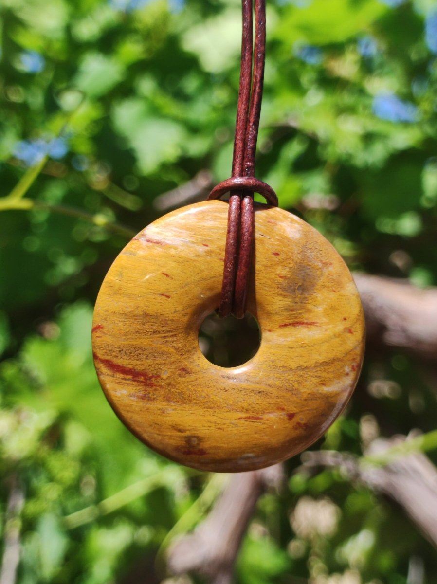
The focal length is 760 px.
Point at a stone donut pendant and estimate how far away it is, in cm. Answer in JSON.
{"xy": [211, 392], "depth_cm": 11.2}
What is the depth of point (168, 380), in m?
0.111
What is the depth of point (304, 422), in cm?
11.1
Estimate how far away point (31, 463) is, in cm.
16.3
